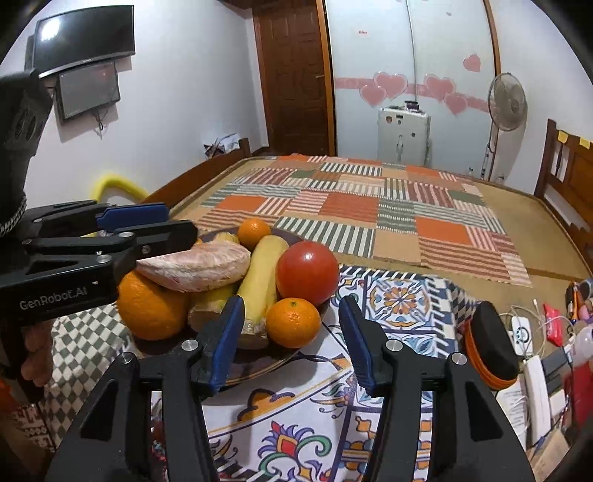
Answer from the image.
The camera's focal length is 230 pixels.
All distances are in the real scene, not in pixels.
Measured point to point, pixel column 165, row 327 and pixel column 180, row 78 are 76.1 inches apart.
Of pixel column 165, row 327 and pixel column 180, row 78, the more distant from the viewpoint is pixel column 180, row 78.
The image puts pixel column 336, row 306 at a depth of 7.7 inches.
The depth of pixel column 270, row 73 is 83.4 inches.
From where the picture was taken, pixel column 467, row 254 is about 19.0 inches away.
